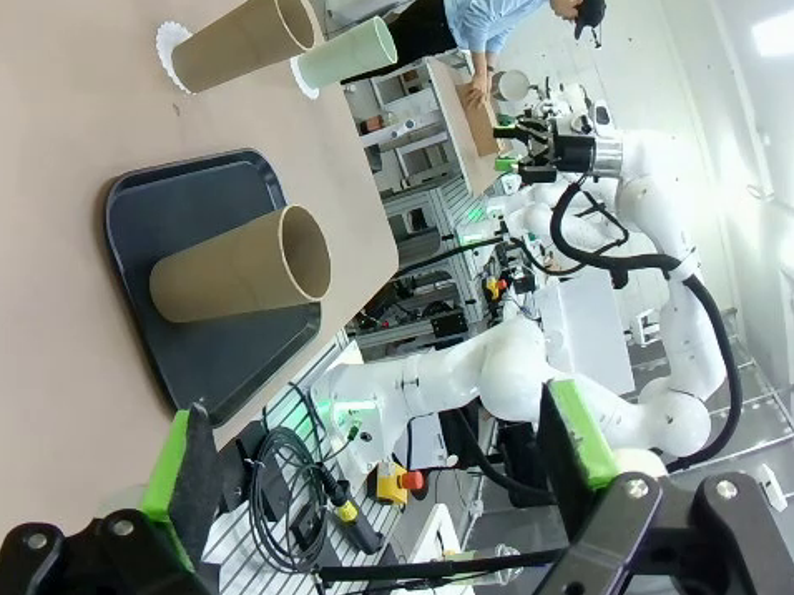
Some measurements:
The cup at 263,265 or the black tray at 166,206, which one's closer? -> It's the cup.
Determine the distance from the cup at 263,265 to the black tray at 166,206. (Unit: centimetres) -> About 17.8 cm, straight-line.
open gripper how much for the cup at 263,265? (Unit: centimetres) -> About 7.2 cm.
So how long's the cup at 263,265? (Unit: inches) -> Roughly 6.8 in.
